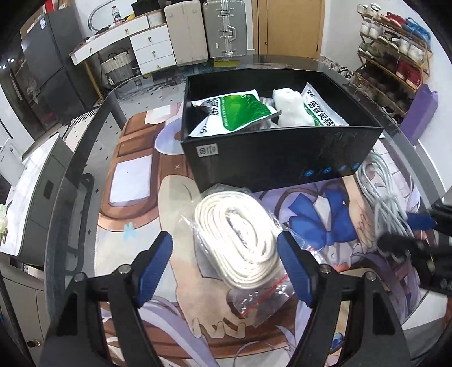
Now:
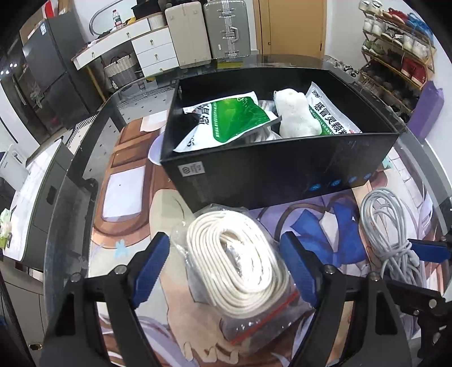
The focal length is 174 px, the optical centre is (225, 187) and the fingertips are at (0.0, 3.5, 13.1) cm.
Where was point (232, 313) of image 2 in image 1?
[239, 284]
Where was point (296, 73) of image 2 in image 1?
[292, 74]
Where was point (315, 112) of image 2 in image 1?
[309, 109]
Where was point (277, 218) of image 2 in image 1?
[276, 200]
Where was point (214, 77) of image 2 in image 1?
[219, 76]
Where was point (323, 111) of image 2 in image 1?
[316, 108]
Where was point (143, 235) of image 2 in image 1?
[152, 217]
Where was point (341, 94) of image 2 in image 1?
[334, 94]
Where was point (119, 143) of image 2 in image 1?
[124, 135]
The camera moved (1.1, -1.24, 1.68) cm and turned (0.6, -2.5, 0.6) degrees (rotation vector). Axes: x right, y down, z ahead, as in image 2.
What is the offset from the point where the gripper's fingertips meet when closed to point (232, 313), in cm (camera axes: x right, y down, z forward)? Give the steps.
Match in image 1: (239, 284)
Lens distortion: too large to triangulate
Depth by eye ≈ 9.1 cm
Right of the camera ≈ 0.5 cm
Down from the camera ≈ 8.1 cm
From the fingertips = (right, down, depth) − fingertips = (0.5, 8.1, 9.1) − (0.0, 3.5, 13.1) = (0.5, 4.6, -4.0) cm
Between the fingers? no
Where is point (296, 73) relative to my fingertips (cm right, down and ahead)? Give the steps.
Match in image 1: (292, 74)
Lens distortion: too large to triangulate
Depth by eye ≈ 14.8 cm
Right of the camera ≈ 7.8 cm
Down from the camera ≈ -12.5 cm
From the fingertips = (right, down, depth) − fingertips = (7.8, -12.5, 14.8) − (0.0, 3.5, 13.1) = (7.8, -16.0, 1.7) cm
Between the fingers? no
